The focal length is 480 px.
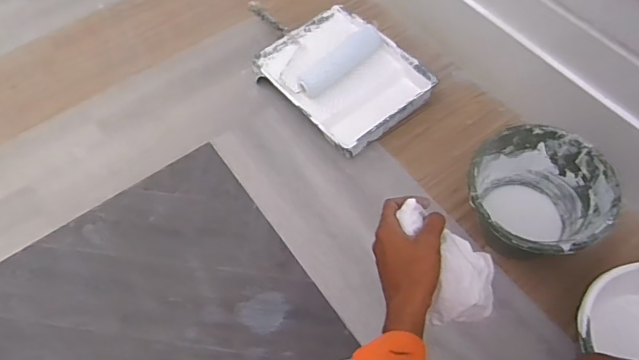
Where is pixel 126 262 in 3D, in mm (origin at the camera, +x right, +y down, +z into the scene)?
(-404, 172, 1018)

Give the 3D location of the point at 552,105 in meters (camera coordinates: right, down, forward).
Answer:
(0.499, -0.160, 1.006)

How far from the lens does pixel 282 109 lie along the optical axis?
1146mm

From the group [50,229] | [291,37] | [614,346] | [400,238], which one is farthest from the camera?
[291,37]

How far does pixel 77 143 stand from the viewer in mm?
1145

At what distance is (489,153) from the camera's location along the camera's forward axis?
879 mm

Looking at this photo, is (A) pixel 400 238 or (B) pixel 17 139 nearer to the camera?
(A) pixel 400 238

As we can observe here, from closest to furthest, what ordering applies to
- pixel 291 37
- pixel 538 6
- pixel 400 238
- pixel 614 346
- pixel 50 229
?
pixel 400 238
pixel 614 346
pixel 538 6
pixel 50 229
pixel 291 37

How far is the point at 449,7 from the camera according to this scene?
1.097 m

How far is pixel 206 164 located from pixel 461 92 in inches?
24.43

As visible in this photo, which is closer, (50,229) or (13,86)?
(50,229)

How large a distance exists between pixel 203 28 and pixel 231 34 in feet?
0.436

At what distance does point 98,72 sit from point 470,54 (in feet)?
3.226

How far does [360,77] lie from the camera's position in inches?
44.51

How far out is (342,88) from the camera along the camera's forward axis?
112.7 cm

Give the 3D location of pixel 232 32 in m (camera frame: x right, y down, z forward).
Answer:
(-0.232, -0.394, 1.292)

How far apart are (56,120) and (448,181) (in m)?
0.965

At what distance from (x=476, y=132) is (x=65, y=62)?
1.102 meters

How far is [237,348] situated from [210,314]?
3.54 inches

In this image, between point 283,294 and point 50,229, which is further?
point 50,229

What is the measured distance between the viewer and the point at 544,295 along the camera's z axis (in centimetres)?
93.7

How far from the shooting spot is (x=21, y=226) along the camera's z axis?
103.6cm

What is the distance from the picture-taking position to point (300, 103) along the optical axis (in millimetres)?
1089
